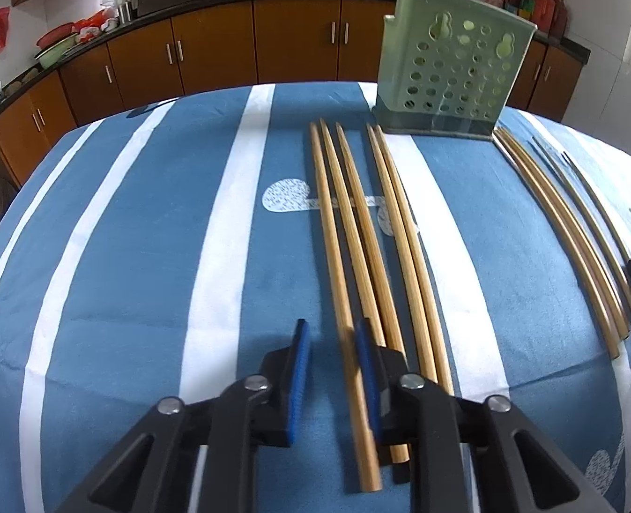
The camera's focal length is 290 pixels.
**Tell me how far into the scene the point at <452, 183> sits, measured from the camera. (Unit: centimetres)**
19.9 centimetres

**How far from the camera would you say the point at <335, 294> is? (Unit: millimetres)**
142 millimetres

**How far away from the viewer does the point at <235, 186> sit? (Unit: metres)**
0.194 metres

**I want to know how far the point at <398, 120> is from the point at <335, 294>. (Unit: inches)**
7.1 inches

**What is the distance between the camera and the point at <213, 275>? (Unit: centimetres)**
15.1 centimetres

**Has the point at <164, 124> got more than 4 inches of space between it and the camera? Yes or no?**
Yes

